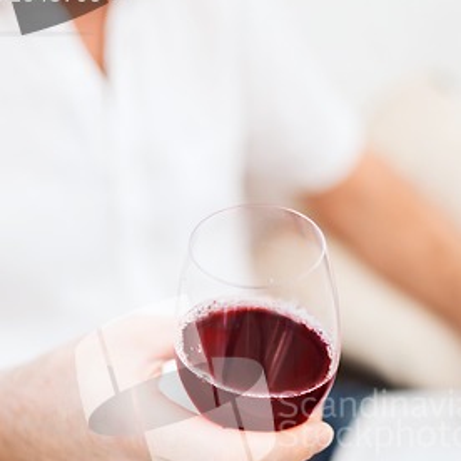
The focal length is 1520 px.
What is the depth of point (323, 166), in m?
1.04
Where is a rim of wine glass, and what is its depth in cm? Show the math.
Position in the image: (254, 207)
Edges: (189, 246), (326, 246)
Apparent span = 326 - 189 = 137 px
Physical span ~ 6.4 cm
Depth = focal length * physical span / apparent span = 1520 * 6.4 / 137 = 71.0 cm
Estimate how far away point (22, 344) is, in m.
0.89
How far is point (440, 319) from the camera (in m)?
1.08
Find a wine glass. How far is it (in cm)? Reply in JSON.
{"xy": [256, 383], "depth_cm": 69.9}
